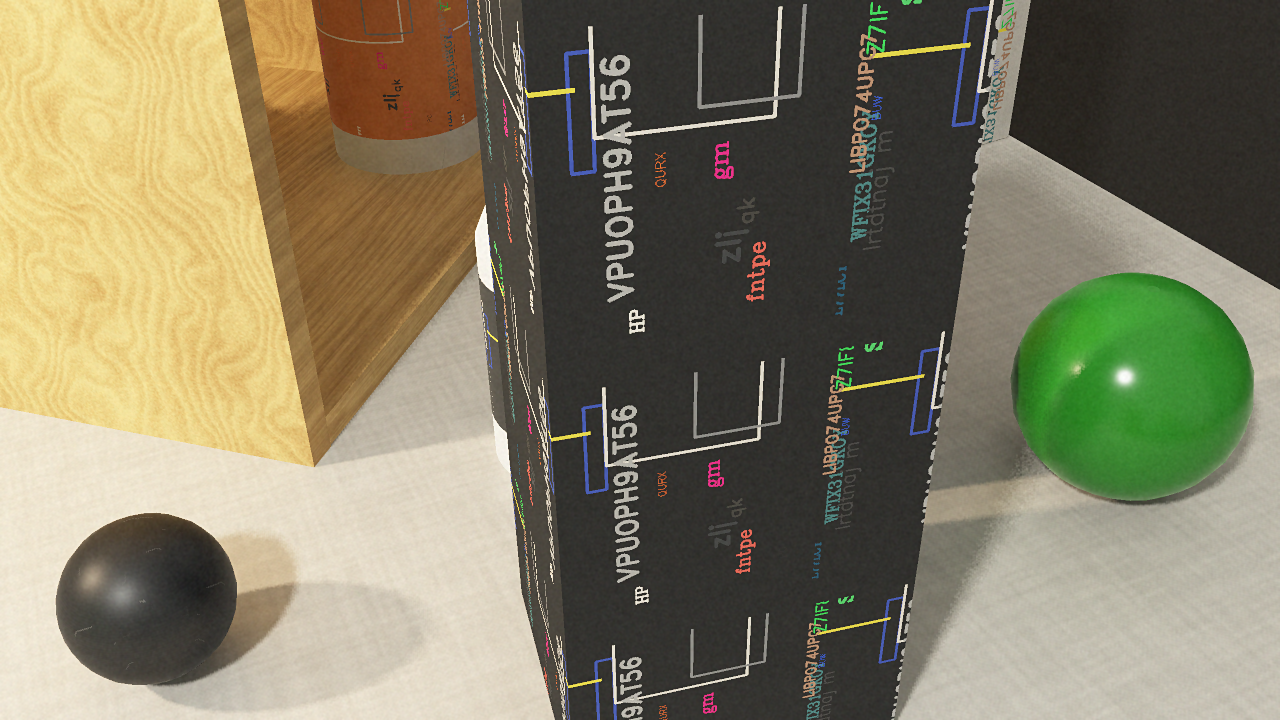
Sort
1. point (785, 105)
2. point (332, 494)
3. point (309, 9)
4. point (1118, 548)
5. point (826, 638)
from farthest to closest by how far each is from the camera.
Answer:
point (309, 9) > point (332, 494) > point (1118, 548) > point (826, 638) > point (785, 105)

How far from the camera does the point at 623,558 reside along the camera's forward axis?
235mm

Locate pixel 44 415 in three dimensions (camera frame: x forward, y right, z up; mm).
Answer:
(390, -185, -17)

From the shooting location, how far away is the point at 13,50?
314 millimetres

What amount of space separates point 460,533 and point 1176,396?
18.9cm

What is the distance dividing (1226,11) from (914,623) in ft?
2.143

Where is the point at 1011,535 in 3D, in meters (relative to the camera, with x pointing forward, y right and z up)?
(0.339, 0.100, -0.047)

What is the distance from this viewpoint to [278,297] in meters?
0.335

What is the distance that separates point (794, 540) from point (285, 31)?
1.443ft

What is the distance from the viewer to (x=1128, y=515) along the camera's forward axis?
345 mm

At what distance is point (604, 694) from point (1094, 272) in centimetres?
28.0

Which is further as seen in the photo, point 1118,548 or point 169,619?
point 1118,548

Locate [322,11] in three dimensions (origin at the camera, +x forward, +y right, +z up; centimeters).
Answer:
(47.6, -12.0, 13.2)

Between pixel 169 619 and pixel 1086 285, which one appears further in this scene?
pixel 1086 285

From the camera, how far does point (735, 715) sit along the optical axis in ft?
0.883

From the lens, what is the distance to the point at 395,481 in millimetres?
362

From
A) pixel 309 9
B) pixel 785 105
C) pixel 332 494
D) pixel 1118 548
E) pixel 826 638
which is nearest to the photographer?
pixel 785 105

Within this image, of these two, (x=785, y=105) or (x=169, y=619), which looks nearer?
(x=785, y=105)

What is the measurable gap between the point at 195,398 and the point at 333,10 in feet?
0.583

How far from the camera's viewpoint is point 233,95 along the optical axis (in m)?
0.303

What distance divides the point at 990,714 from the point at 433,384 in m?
0.199

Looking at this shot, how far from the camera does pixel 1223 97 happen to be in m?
0.829

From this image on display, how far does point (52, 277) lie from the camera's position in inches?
13.99
